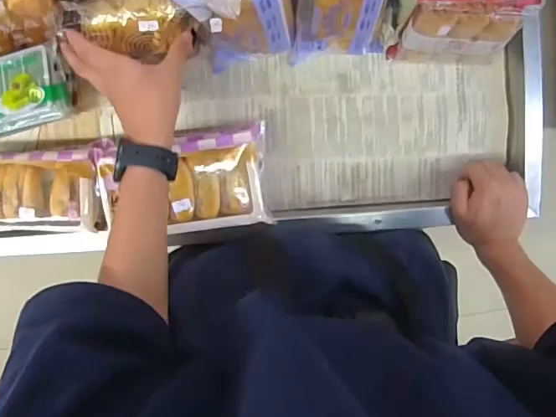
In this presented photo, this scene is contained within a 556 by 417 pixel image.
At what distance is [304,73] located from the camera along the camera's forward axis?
2.068 ft

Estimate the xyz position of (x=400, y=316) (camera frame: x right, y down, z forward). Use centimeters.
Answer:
(10.4, 9.2, 42.4)

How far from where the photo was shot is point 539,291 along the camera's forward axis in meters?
0.476

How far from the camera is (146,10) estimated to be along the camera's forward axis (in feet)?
1.662

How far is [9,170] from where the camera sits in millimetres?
579

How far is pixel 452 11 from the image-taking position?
0.504 metres

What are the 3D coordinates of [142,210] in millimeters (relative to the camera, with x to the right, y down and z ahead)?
(-124, 2, 458)

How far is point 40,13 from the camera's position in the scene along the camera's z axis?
49.3 centimetres

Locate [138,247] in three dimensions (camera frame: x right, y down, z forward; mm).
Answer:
(-126, 35, 451)

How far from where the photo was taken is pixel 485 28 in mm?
513

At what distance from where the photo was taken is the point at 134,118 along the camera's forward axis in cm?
47.4

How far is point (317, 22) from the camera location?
0.539m
